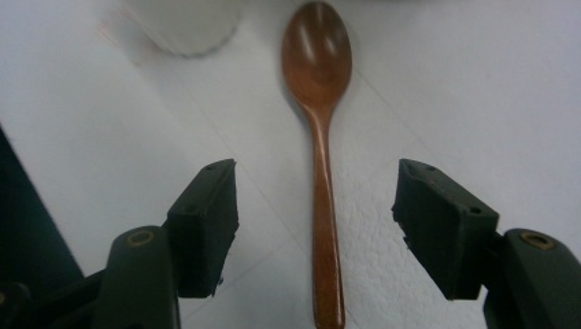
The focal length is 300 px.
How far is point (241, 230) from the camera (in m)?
0.169
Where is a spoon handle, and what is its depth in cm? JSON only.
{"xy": [328, 288], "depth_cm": 15.8}
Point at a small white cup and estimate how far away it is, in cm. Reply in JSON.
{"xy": [188, 25], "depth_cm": 16.2}
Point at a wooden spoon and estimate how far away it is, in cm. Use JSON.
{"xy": [315, 44], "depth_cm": 17.2}
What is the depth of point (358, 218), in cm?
16.8
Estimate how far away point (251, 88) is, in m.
0.187
